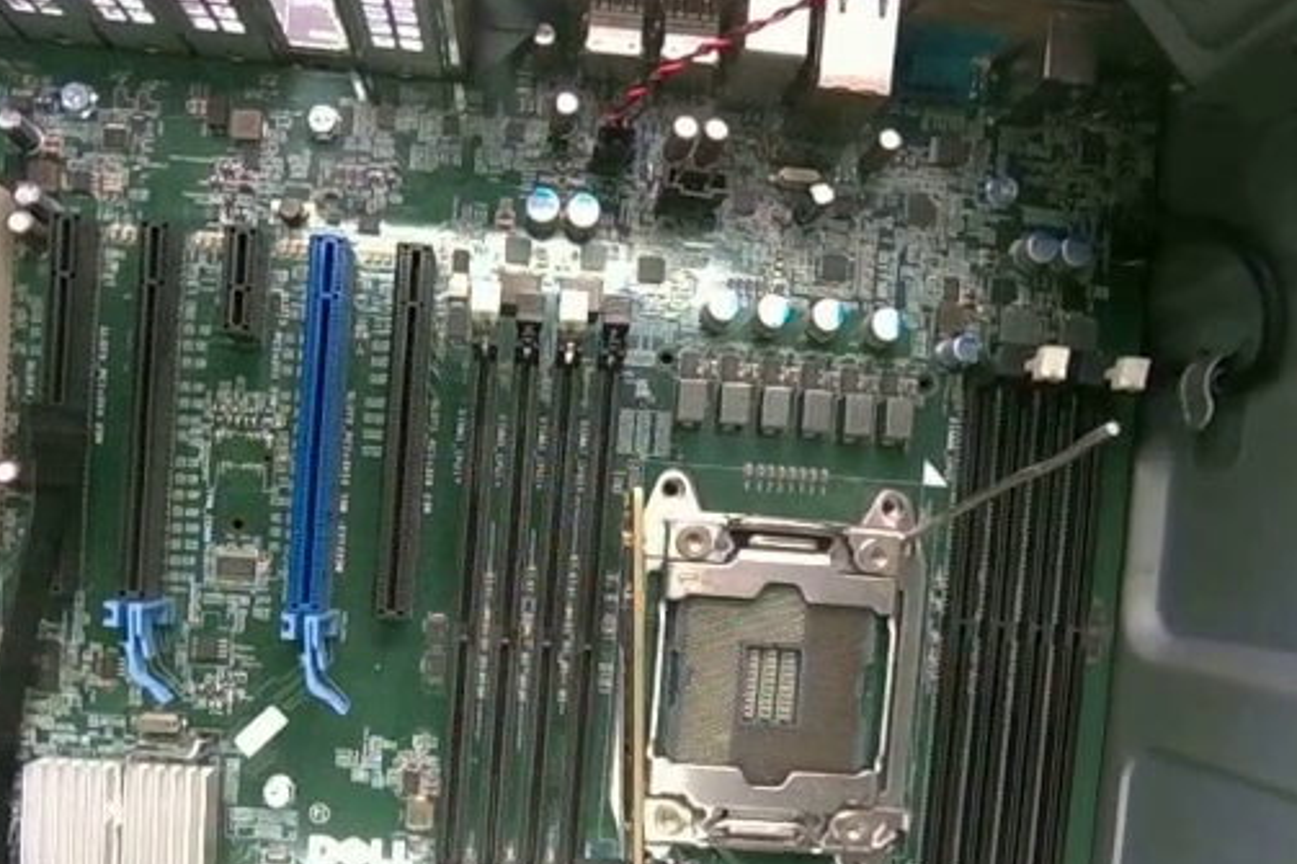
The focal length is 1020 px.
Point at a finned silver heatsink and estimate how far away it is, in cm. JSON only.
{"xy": [117, 854], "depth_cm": 24.5}
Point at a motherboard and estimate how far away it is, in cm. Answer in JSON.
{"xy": [455, 382], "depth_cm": 25.2}
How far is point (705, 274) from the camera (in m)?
0.254
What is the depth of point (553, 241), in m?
0.252
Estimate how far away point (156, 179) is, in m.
0.245
